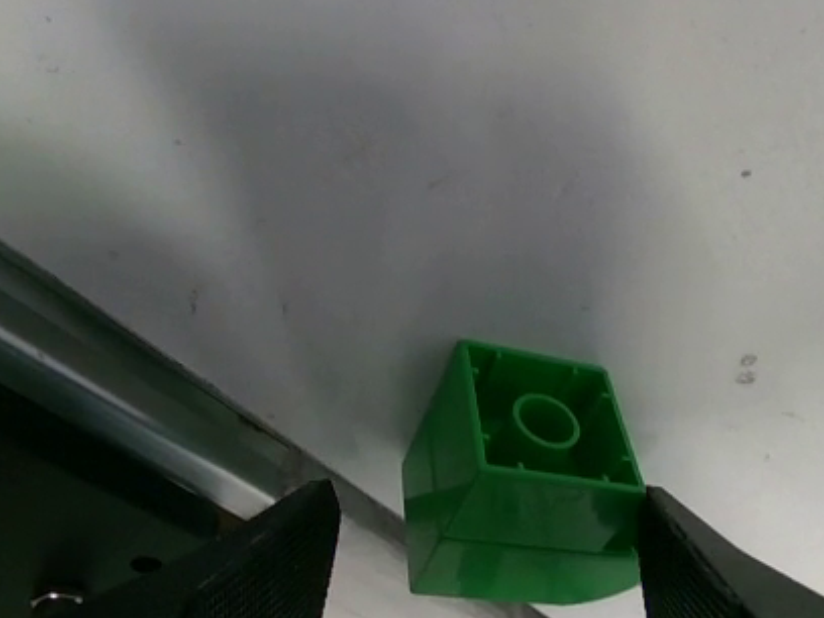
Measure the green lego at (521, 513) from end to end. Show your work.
Actual size ~ 4.9 cm
Edges: (515, 603), (532, 353)
Size in the image = sqrt((532 - 515)**2 + (603 - 353)**2) = 251 px
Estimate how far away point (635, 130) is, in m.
0.121
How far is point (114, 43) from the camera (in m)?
0.101
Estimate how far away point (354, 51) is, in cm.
10.6
